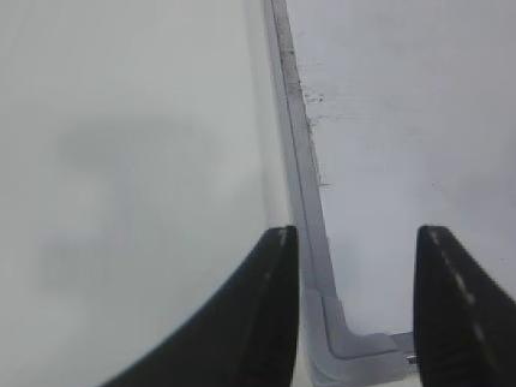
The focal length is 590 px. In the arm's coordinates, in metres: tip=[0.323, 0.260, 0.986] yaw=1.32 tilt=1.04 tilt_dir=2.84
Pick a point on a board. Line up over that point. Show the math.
Board: pixel (442, 25)
Going straight down, the gripper lands: below the picture
Offset right in the picture ≈ 0.087 m
Offset up in the picture ≈ 0.288 m
Picture right, in the arm's axes = (cos(yaw), sin(yaw)) = (cos(1.32), sin(1.32)) = (0.248, 0.969)
Picture up, in the arm's axes = (-sin(yaw), cos(yaw)) = (-0.969, 0.248)
Move = offset right × picture right + offset up × picture up = 0.087 × (0.248, 0.969) + 0.288 × (-0.969, 0.248) = (-0.257, 0.156) m
New position = tip + move = (0.323, 0.260) + (-0.257, 0.156) = (0.066, 0.416) m
Length of the move = √((-0.257)² + 0.156²) = 0.301 m
Lined up already (within 0.02 m)? 0.301 ≥ 0.02, so no
